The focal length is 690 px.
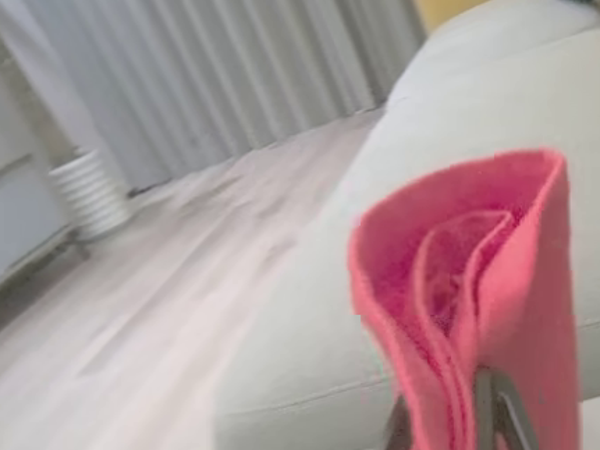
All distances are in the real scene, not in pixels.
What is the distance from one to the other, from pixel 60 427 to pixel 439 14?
197.5cm

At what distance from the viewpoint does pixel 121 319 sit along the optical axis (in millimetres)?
2248

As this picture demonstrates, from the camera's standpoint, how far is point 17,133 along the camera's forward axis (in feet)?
11.98

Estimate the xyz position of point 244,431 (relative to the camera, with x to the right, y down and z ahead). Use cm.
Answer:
(-5.0, 18.3, 61.6)

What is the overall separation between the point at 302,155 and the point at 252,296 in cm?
160.0

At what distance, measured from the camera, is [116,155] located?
437.7cm

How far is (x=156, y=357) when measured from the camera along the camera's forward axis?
1.82m

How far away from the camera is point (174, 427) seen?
1.41 metres

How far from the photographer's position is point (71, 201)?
3476 mm

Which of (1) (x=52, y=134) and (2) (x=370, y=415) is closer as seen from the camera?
(2) (x=370, y=415)

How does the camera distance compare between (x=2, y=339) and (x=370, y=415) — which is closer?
(x=370, y=415)

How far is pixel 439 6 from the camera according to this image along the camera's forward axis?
8.911 feet

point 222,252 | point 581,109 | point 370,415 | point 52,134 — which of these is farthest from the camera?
point 52,134

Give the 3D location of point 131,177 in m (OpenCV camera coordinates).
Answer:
(-0.955, -0.255, 4.411)

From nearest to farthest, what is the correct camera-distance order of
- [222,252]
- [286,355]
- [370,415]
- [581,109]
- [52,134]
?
1. [370,415]
2. [286,355]
3. [581,109]
4. [222,252]
5. [52,134]

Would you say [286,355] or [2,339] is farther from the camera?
[2,339]

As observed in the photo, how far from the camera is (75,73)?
4236 mm

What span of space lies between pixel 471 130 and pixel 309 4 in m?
2.86

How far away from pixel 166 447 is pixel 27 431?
583mm

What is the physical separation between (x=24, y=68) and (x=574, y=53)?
2.99m

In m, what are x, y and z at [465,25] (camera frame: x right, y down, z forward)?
(0.507, -0.607, 2.153)

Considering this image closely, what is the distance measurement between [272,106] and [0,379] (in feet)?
7.25

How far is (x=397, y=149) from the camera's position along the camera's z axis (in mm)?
1091
